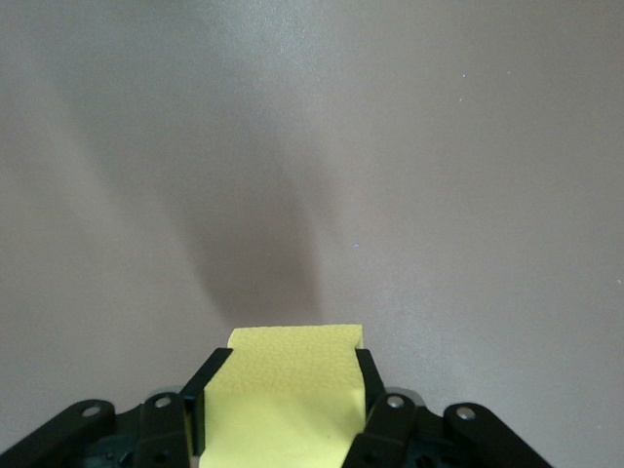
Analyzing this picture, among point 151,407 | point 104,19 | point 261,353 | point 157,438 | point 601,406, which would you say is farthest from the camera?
point 601,406

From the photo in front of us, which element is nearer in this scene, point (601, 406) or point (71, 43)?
point (71, 43)

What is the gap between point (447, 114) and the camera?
242mm

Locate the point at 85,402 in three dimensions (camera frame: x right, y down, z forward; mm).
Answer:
(-67, 48, 109)

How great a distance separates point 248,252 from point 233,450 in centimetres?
14.0

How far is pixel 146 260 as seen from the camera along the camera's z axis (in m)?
0.26

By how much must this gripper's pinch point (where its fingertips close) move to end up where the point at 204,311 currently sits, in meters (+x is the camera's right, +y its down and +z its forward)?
(-0.066, -0.012, 0.095)

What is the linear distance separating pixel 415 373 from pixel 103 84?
0.28 m

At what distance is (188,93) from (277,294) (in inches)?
5.65

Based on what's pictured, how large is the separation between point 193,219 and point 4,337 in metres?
0.16

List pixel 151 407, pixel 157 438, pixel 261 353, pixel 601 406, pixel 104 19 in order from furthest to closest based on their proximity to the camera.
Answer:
pixel 601 406 > pixel 104 19 > pixel 261 353 > pixel 151 407 > pixel 157 438

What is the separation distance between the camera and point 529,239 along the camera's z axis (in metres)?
0.25

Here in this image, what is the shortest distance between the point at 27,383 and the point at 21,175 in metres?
0.15

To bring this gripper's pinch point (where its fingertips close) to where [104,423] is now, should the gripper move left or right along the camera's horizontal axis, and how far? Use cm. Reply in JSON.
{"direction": "left", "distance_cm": 4.8}

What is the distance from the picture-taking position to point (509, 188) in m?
0.25

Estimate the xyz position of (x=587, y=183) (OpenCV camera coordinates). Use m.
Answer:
(0.180, -0.036, 0.248)

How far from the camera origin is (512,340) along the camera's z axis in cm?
26.2

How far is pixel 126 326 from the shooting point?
0.26 m

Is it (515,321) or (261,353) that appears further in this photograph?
(515,321)

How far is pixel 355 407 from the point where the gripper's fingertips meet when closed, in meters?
0.04

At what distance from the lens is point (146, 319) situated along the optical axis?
0.853 ft

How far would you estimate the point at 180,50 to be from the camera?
0.778 ft

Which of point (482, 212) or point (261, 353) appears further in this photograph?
point (482, 212)

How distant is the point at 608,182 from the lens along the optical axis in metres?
0.25

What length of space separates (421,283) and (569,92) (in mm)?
155

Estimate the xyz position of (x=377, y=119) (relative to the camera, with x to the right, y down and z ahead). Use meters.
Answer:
(0.040, -0.076, 0.243)

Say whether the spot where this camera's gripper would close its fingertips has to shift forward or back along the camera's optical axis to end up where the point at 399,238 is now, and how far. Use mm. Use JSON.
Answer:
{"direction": "forward", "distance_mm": 89}
